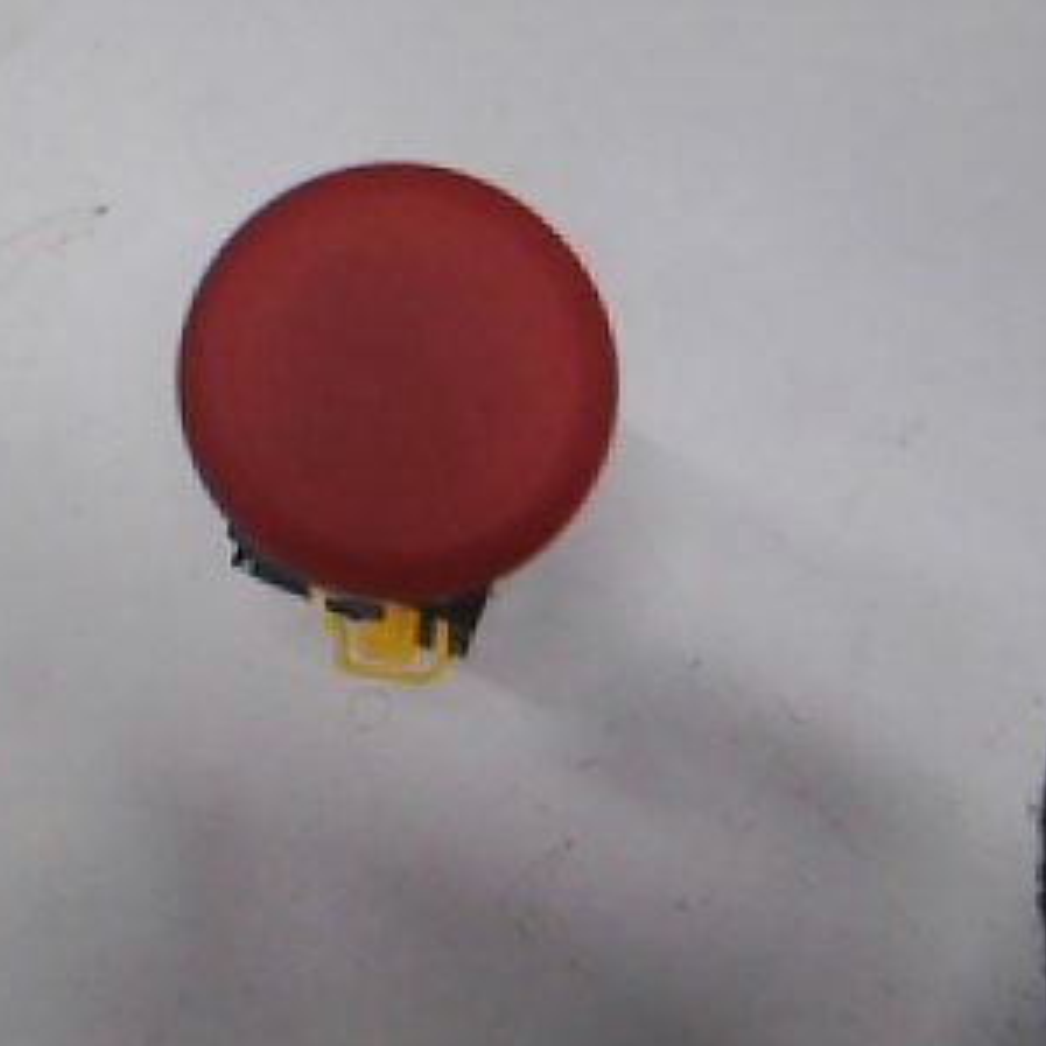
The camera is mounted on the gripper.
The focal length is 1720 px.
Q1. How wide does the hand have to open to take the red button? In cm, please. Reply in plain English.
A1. Something like 3.8 cm.

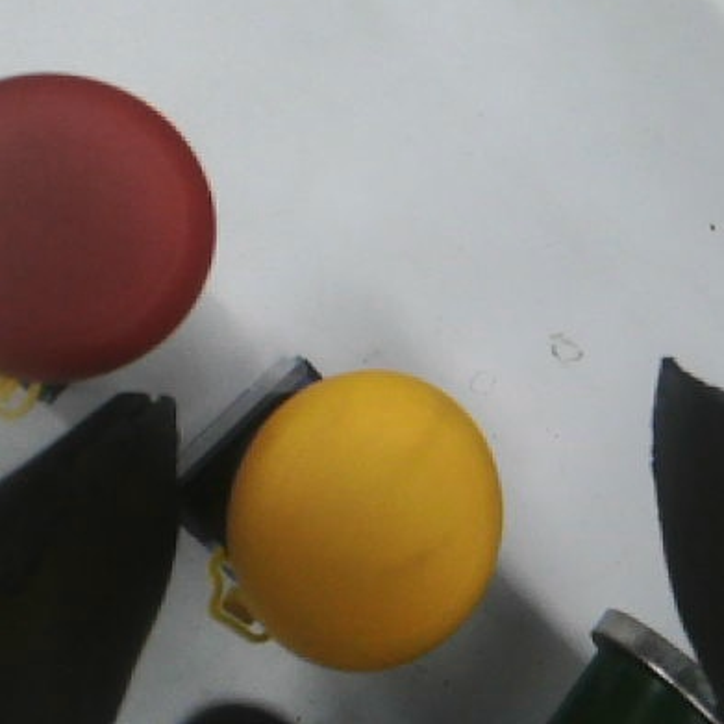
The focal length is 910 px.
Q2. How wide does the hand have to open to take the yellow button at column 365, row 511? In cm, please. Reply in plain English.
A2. Something like 3.8 cm.

